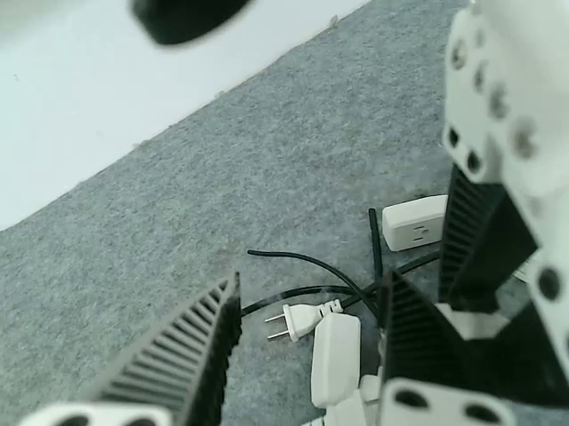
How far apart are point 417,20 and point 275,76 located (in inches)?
6.10

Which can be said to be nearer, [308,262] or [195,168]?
[308,262]

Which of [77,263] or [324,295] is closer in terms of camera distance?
[324,295]

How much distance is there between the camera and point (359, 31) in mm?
425

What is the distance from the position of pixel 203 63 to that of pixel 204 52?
0.010 m

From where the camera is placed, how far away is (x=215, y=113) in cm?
40.0

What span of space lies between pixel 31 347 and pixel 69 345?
0.033m

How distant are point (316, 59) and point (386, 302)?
1.171ft

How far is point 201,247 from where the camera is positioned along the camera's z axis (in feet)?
0.998

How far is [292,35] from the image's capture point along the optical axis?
0.456 m

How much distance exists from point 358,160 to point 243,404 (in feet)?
0.638

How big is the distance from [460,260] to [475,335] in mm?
23

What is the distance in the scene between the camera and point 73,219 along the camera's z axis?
1.176ft

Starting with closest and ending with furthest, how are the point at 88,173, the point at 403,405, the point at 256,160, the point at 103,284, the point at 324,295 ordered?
the point at 403,405, the point at 324,295, the point at 103,284, the point at 256,160, the point at 88,173

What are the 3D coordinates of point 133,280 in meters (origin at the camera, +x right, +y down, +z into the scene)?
(-0.111, 0.050, 0.301)

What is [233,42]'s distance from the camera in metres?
0.427

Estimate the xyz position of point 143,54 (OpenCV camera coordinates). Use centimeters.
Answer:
(-13.1, -15.2, 38.1)

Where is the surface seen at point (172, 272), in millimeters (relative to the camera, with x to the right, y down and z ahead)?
(-81, 43, 297)

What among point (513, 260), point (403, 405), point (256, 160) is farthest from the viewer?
point (256, 160)

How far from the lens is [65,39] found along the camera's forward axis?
33.9cm

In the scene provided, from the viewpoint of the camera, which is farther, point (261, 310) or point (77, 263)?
point (77, 263)

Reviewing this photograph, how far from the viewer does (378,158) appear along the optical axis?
0.315 m

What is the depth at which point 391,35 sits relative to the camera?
16.01 inches
